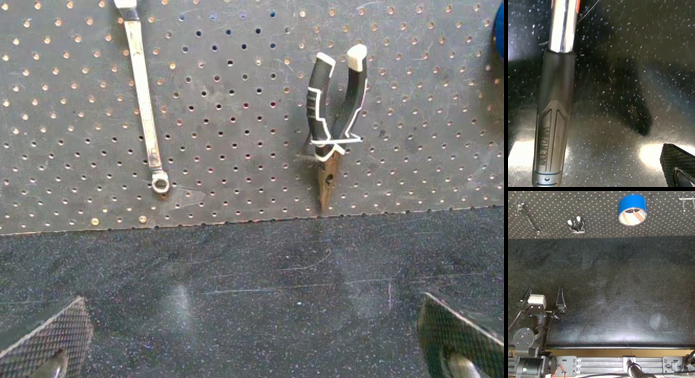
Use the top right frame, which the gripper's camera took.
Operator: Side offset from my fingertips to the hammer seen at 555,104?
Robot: 1.4 cm left.
